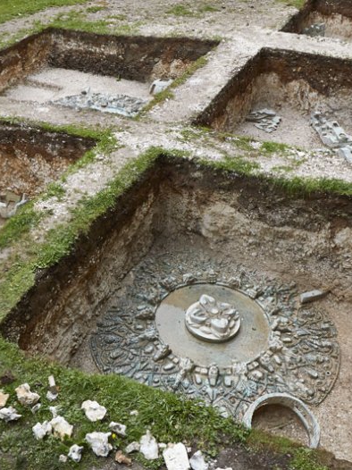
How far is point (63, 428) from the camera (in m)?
3.697
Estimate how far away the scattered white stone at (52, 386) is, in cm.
401.6
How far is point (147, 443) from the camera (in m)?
3.652
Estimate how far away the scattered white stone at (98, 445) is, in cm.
360.7
